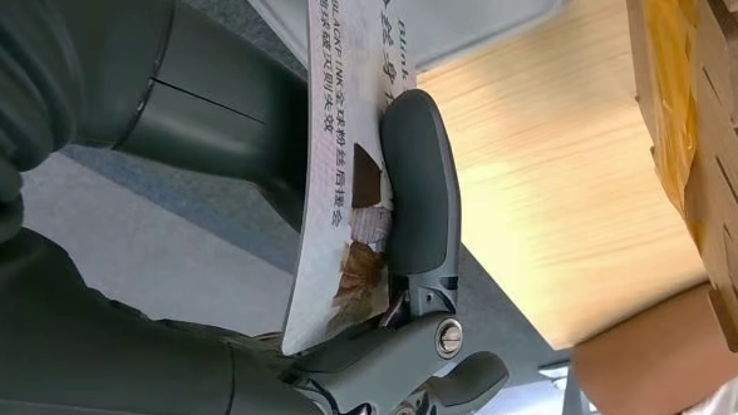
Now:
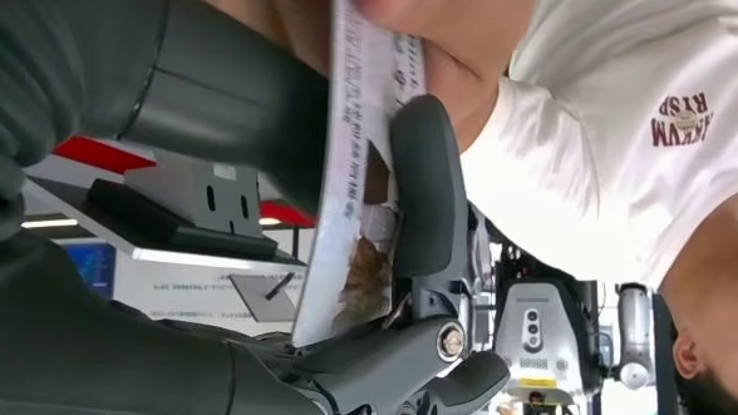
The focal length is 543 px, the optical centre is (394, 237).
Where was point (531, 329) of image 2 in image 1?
out of view
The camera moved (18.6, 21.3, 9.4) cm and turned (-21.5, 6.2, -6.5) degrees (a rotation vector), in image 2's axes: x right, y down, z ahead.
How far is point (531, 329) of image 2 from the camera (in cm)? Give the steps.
Same point in image 1: out of view, so can't triangulate
Estimated depth ≈ 178.4 cm
